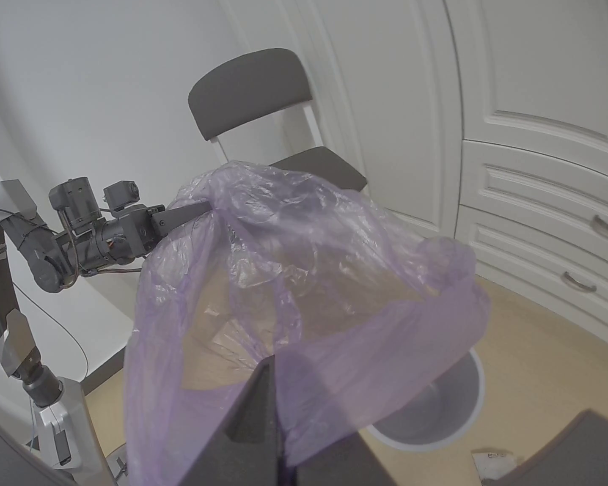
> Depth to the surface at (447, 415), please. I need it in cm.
~32.9 cm
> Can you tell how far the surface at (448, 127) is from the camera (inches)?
~17.6 in
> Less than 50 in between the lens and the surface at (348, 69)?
yes
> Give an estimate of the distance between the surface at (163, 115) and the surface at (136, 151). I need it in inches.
~7.8 in
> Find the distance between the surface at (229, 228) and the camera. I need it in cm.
~15.7 cm
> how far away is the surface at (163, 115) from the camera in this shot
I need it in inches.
~30.0 in
